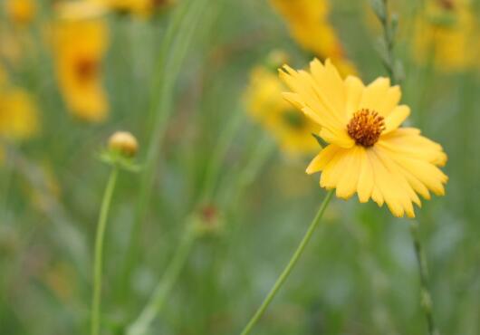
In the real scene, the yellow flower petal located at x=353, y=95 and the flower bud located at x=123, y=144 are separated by 2.7 inches, point to point.
